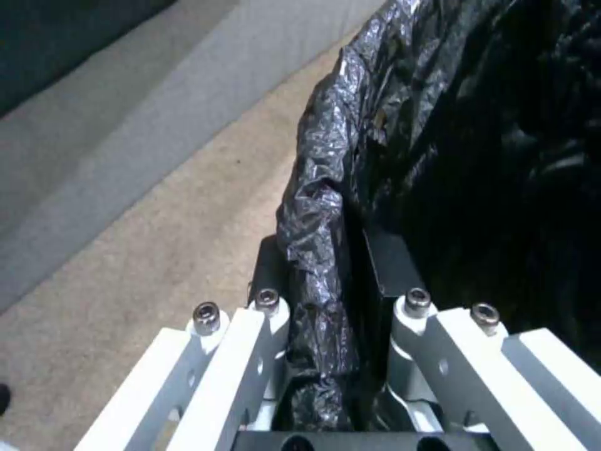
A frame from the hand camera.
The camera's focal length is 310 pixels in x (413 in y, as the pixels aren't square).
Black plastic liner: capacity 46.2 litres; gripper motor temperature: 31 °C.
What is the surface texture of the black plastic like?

It is shiny and crinkled, with lots of wrinkles and folds.

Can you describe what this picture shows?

A white and grey gripper with black fingertips is positioned around the edge of a crinkled black plastic liner, with a beige floor and a grey surface to the left.

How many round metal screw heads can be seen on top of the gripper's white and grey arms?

There are four round metal screw heads.

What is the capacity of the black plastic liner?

46.2 litres

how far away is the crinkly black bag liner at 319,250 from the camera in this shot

103 mm

